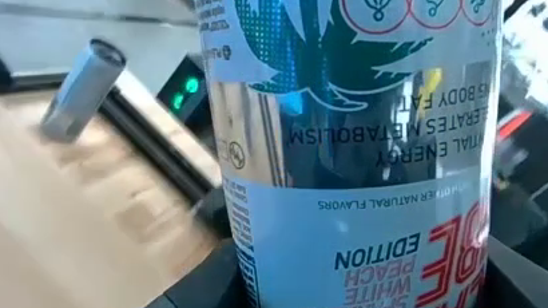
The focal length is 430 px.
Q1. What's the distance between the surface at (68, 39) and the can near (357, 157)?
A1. around 2.986 m

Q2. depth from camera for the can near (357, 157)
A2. around 0.065 m

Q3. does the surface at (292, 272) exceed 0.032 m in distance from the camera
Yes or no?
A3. yes

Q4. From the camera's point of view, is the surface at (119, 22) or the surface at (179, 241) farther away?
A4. the surface at (119, 22)

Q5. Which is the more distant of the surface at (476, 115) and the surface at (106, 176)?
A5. the surface at (106, 176)

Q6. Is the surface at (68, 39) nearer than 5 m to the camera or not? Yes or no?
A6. yes

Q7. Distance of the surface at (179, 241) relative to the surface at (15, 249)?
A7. around 0.363 m

